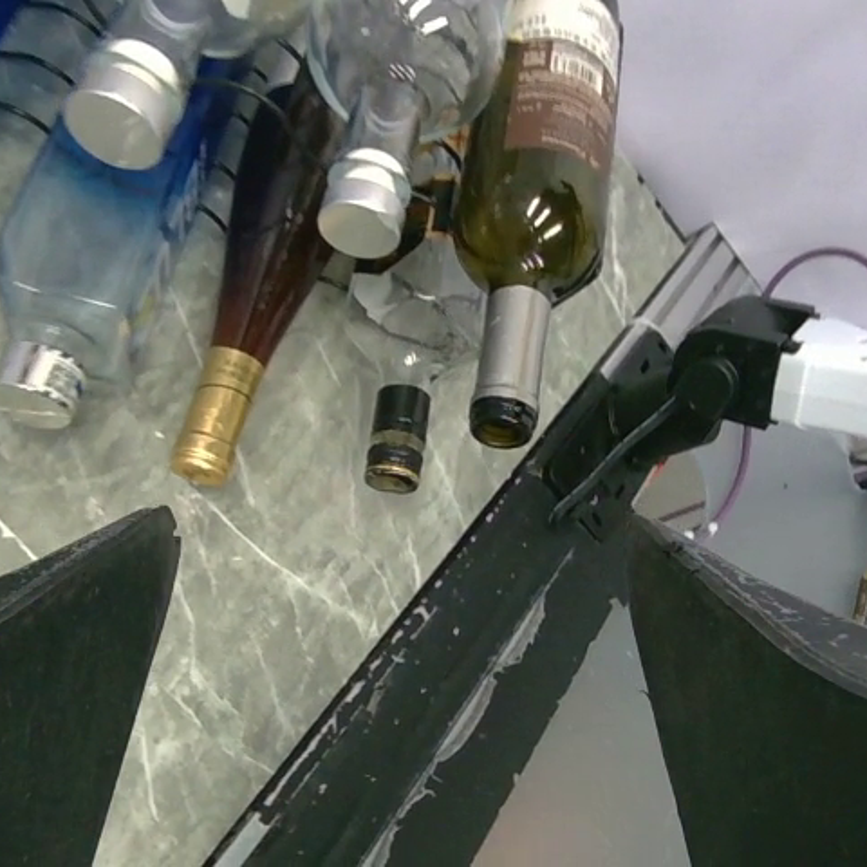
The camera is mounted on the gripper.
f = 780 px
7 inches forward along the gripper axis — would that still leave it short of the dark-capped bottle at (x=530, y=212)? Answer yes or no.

Yes.

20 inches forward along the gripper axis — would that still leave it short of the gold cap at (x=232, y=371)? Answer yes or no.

No.

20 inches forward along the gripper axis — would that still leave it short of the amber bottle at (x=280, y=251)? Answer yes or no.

No.

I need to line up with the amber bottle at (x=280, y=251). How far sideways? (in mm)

73 millimeters to the left.

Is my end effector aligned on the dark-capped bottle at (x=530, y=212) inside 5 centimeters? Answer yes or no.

No.

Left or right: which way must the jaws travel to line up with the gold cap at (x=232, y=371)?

Left.

